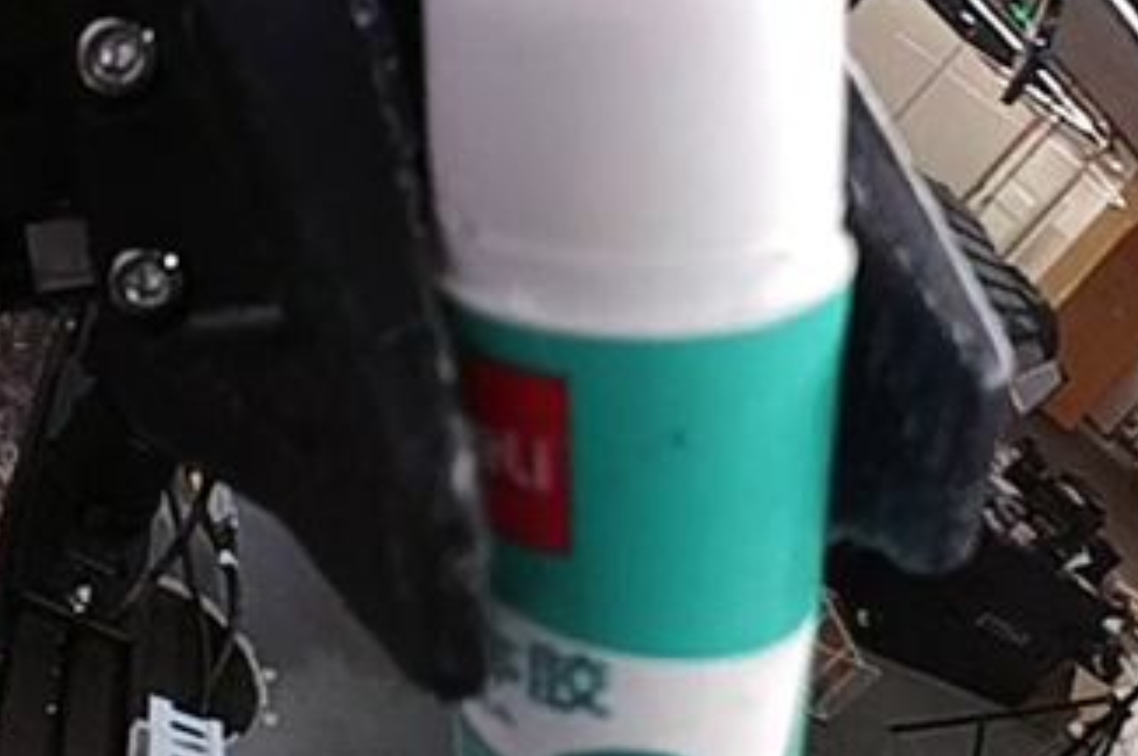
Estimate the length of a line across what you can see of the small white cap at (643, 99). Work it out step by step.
Real size: about 2.2 cm
Edges: (429, 102), (846, 97)
Size in the image = sqrt((846 - 429)^2 + (102 - 97)^2) = 417 px
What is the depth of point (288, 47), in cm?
6.9
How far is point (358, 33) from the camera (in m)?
0.070
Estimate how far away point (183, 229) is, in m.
0.105
